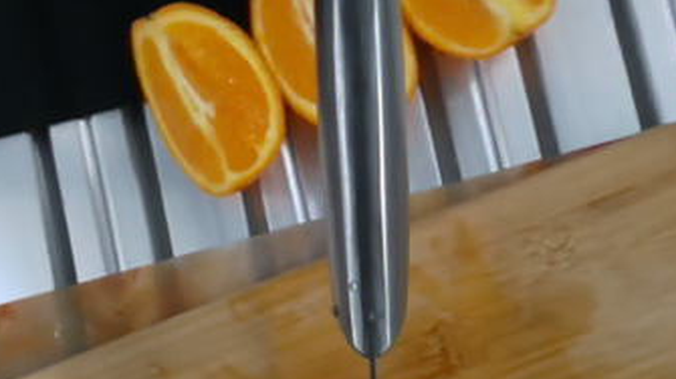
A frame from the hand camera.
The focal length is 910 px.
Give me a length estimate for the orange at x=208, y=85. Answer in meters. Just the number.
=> 0.072
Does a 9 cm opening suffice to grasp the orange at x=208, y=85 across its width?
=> Yes.
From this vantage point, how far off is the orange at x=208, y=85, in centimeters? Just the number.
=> 34.2
